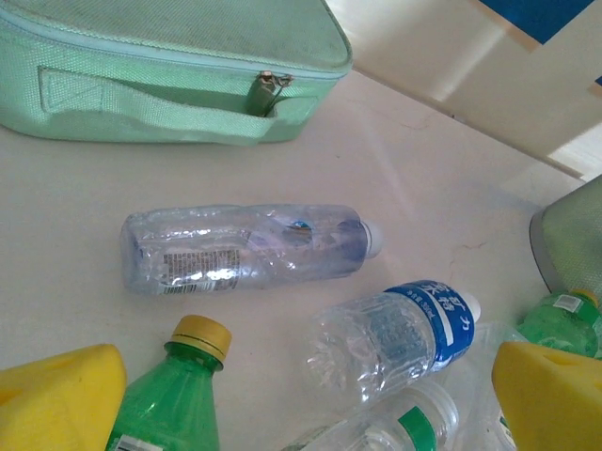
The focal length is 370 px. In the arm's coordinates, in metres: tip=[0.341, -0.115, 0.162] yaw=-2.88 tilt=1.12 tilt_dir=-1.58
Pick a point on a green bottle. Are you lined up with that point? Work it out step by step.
Green bottle: pixel (166, 413)
Spot straight below the gripper: (200, 411)
Offset right in the image ≈ -0.015 m
Offset up in the image ≈ -0.002 m
Image right, in the arm's axes = (cos(yaw), sin(yaw)) = (cos(-2.88), sin(-2.88)) = (-0.966, -0.259)
Image up, in the arm's axes = (-sin(yaw), cos(yaw)) = (0.259, -0.966)
Move = offset right · image right + offset up · image up = -0.015 · (-0.966, -0.259) + (-0.002) · (0.259, -0.966) = (0.014, 0.006) m
New position = tip + move = (0.341, -0.115) + (0.014, 0.006) = (0.355, -0.109) m
Distance to move = √(0.014² + 0.006²) = 0.015 m
Lined up (within 0.02 m)? 0.015 < 0.02, so yes
